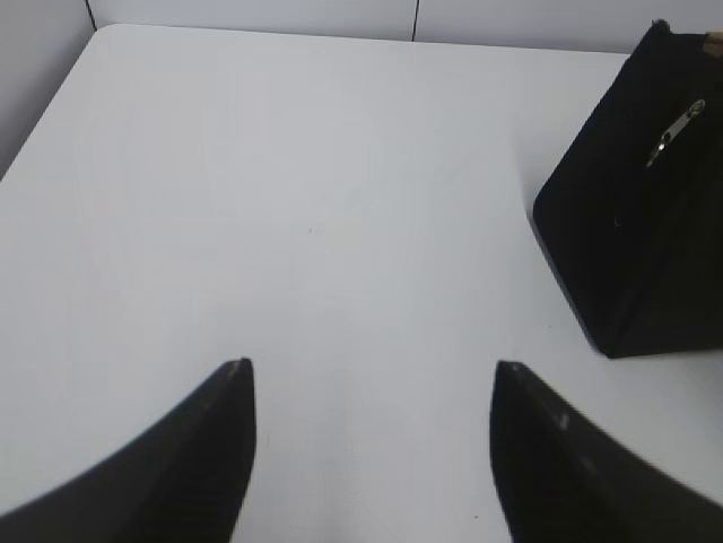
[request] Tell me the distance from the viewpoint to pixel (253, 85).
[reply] 612 millimeters
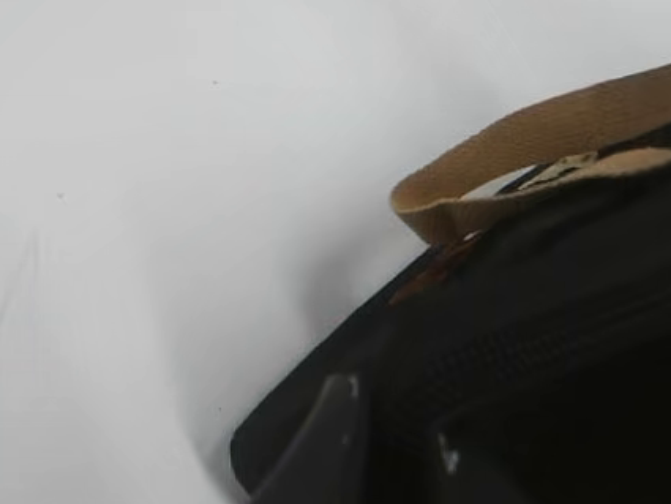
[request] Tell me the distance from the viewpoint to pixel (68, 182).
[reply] 332 millimeters
